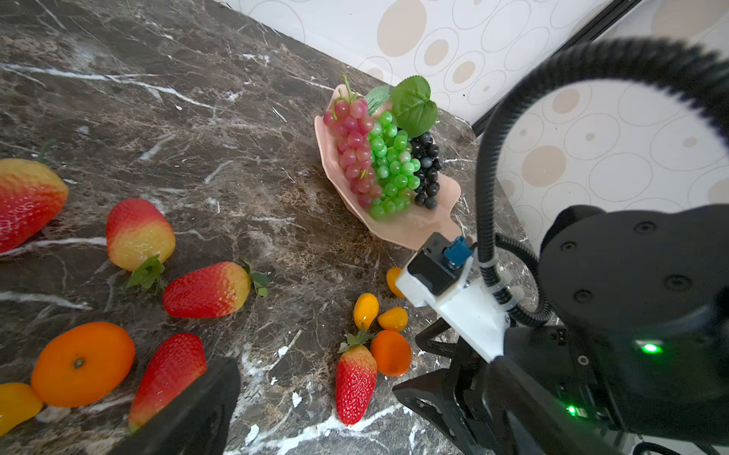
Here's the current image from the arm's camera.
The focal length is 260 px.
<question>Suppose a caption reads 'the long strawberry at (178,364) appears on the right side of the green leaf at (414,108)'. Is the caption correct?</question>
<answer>No.</answer>
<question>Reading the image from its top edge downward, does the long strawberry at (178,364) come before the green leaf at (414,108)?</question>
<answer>No.</answer>
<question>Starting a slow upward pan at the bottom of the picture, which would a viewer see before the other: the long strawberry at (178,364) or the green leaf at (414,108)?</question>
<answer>The long strawberry.</answer>
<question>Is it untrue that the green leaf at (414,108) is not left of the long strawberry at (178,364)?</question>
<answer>No.</answer>
